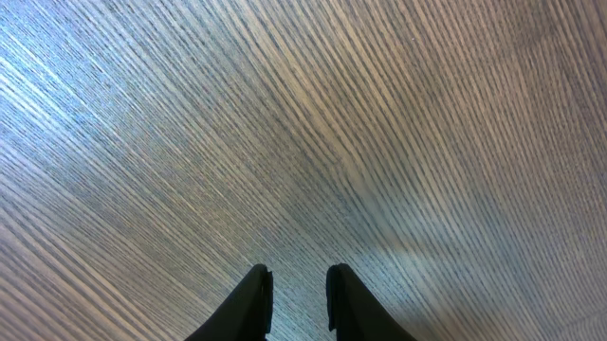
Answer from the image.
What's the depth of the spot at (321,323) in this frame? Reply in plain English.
It's roughly 167 millimetres from the lens.
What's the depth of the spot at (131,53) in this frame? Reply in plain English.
It's roughly 112 millimetres from the lens.
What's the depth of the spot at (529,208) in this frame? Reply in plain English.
It's roughly 146 millimetres from the lens.
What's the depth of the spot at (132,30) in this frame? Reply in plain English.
It's roughly 110 millimetres from the lens.
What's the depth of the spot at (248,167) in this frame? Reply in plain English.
It's roughly 131 millimetres from the lens.
